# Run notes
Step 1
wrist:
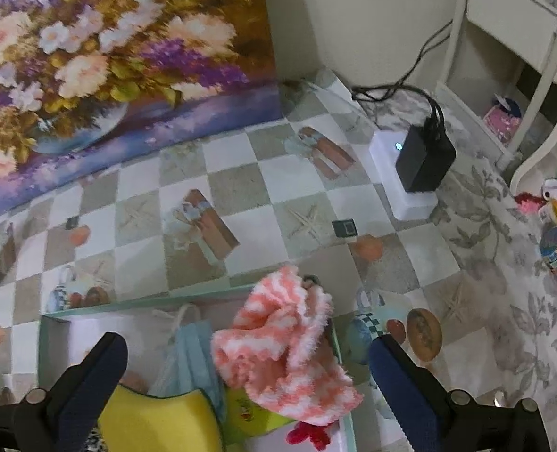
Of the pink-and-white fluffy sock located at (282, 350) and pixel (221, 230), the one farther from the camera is pixel (221, 230).
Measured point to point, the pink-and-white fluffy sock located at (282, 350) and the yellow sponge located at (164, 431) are 4 inches apart.
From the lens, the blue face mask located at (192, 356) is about 8 inches away.
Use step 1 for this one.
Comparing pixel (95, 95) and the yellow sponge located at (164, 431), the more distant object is pixel (95, 95).
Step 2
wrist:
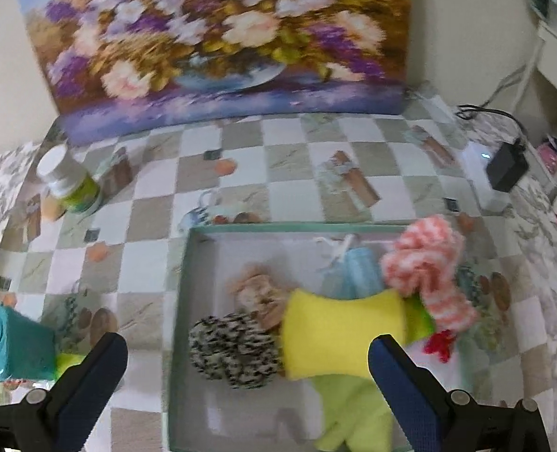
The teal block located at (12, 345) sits 7 inches from the camera.
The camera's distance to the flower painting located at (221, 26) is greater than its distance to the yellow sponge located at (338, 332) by 5 inches.
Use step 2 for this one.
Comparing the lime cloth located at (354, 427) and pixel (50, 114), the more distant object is pixel (50, 114).
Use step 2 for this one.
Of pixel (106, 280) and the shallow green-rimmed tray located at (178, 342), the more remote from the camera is pixel (106, 280).
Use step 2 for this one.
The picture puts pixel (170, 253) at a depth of 13 inches.
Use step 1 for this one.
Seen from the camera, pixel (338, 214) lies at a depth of 12 inches.
